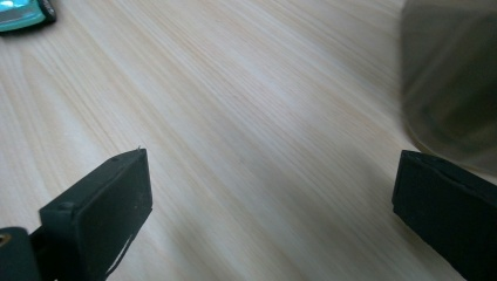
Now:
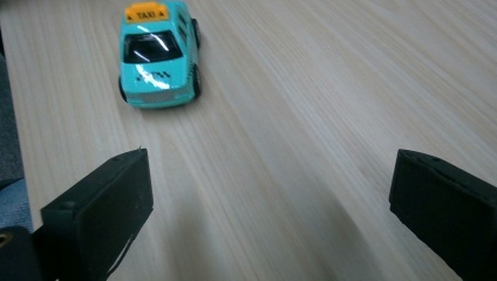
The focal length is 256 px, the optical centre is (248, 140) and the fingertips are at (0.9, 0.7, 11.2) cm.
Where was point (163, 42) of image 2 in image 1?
out of view
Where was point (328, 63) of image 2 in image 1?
out of view
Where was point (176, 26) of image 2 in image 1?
out of view
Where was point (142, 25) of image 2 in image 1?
out of view
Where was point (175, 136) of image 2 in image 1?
[34, 52]
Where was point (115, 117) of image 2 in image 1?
out of view
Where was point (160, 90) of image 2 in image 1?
[7, 9]
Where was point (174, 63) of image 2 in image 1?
out of view
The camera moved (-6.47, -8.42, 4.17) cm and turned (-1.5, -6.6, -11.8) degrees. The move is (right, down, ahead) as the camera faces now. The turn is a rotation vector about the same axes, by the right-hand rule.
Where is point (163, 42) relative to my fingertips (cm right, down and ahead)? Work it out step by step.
Match in image 1: out of view, so can't triangulate
Estimated depth ≈ 12.2 cm
Right of the camera = (x - centre x) · depth / focal length = (163 - 248) · 12.2 / 256 = -4.1 cm
Down from the camera = (y - centre y) · depth / focal length = (42 - 140) · 12.2 / 256 = -4.7 cm
Offset = (right, down, depth) - fingertips = (-4.1, -4.7, 12.2) - (0.9, 0.7, 11.2) = (-5.0, -5.4, 1.0) cm
Between the fingers? no
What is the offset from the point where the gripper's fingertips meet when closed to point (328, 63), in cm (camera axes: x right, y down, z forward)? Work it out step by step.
Match in image 1: out of view, so can't triangulate
Estimated depth ≈ 15.3 cm
Right of the camera = (x - centre x) · depth / focal length = (328 - 248) · 15.3 / 256 = 4.8 cm
Down from the camera = (y - centre y) · depth / focal length = (63 - 140) · 15.3 / 256 = -4.6 cm
Offset = (right, down, depth) - fingertips = (4.8, -4.6, 15.3) - (0.9, 0.7, 11.2) = (3.9, -5.3, 4.1) cm
Between the fingers? no
